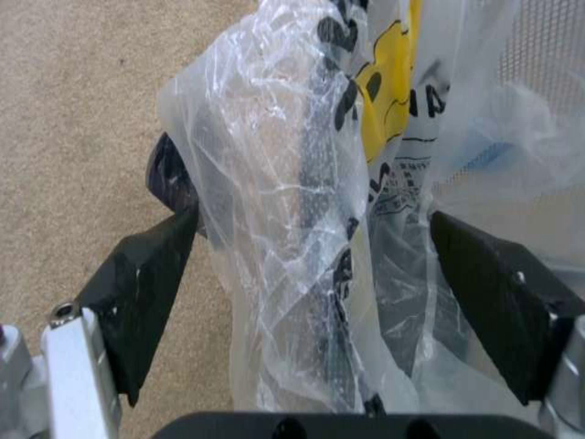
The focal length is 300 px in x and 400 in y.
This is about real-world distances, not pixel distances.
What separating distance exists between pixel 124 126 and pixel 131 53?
0.080 m

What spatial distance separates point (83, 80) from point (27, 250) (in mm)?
167

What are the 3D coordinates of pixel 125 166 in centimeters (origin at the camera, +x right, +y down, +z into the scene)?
(-19.7, -4.8, 35.0)

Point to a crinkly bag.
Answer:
[287, 201]

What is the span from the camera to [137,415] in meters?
0.302

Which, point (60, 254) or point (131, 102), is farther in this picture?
point (131, 102)

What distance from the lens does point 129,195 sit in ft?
1.123

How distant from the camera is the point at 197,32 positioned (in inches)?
15.57

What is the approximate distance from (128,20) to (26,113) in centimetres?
15.1

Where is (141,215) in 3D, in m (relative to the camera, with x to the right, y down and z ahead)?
(-0.172, -0.004, 0.339)

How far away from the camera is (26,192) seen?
336mm

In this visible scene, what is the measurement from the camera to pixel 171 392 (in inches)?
12.10

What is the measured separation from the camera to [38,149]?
34.9 cm

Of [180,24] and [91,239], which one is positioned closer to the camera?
[91,239]

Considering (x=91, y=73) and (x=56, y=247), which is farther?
(x=91, y=73)

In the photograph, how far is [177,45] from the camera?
1.279 ft

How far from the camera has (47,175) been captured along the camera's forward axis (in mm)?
342

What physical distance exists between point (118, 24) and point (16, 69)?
0.426 ft
